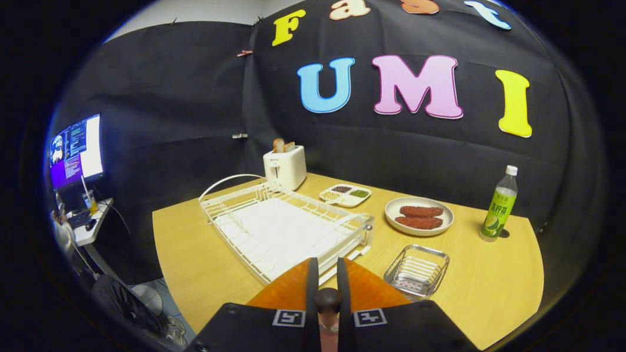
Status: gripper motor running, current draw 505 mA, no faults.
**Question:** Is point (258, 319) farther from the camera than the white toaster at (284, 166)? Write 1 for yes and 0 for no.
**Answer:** 0

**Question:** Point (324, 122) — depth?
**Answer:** 84.9 cm

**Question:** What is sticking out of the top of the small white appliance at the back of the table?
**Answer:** Slices of what looks like bread are in the top of it.

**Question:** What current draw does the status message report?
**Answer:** The reported current draw is 505 mA.

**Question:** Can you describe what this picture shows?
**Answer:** A gripper with orange fingers faces a wooden table holding a white rack, a toaster, dishes and a bottle, with colourful letters on a black backdrop behind it.

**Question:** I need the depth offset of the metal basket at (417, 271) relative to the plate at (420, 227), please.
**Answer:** -15.7 cm

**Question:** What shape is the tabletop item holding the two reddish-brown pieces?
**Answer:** It is round.

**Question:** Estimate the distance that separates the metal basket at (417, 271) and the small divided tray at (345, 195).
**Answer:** 40.8 cm

